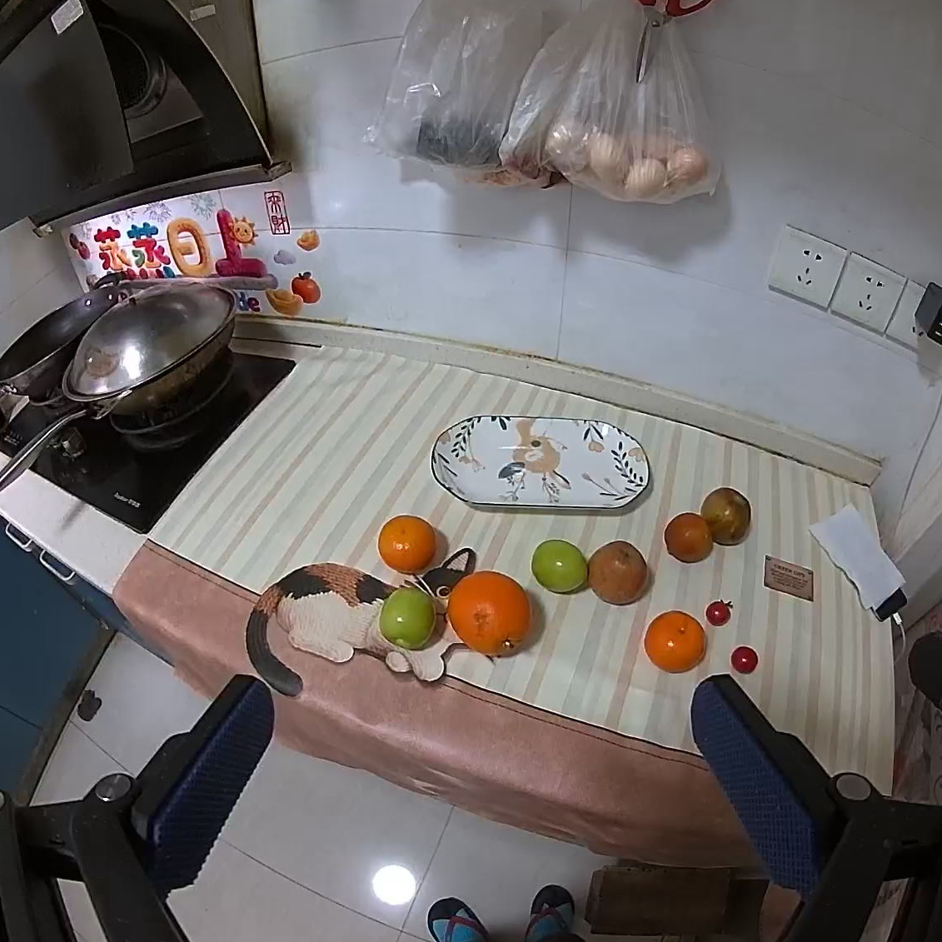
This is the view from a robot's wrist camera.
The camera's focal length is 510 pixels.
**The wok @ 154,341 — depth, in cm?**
about 59.8 cm

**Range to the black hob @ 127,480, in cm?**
about 66.4 cm

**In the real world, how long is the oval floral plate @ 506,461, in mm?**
about 278 mm

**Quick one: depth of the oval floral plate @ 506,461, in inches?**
about 25.9 in

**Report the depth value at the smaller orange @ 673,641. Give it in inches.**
about 18.3 in

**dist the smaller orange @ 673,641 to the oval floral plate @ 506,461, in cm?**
about 31.6 cm

